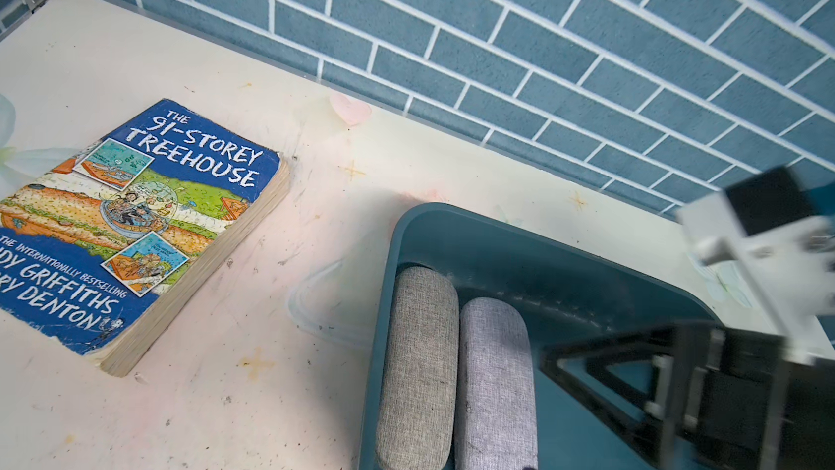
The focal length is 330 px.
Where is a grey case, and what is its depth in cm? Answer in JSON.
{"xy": [418, 392], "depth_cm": 23.8}
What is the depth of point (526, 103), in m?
0.437
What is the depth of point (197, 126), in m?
0.296
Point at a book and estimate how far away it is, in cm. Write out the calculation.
Location: (91, 254)
Endpoints: (19, 318), (199, 115)
Size in the image = √((199 - 19)² + (318 - 115)²) = 271 px
Real size ≈ 19.5 cm
Distance = focal length · real size / size in the image = 330 · 19.5 / 271 = 23.7 cm
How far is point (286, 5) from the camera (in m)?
0.383
